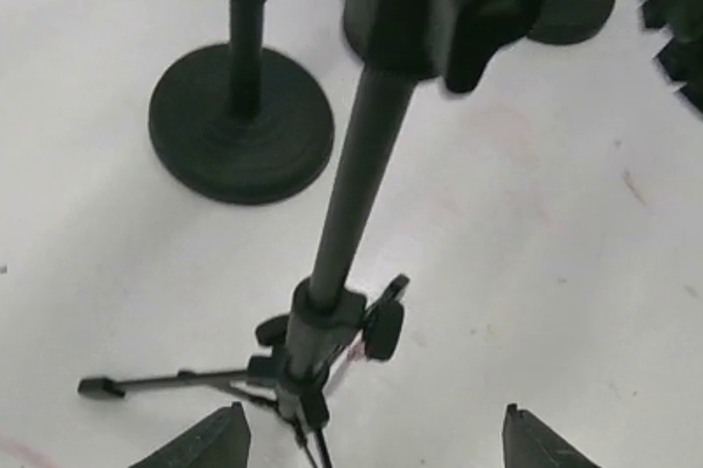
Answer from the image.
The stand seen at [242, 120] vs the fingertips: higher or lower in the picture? higher
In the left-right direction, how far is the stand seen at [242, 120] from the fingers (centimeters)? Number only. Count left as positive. 8.9
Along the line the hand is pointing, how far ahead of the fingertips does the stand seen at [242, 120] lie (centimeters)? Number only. 27.7
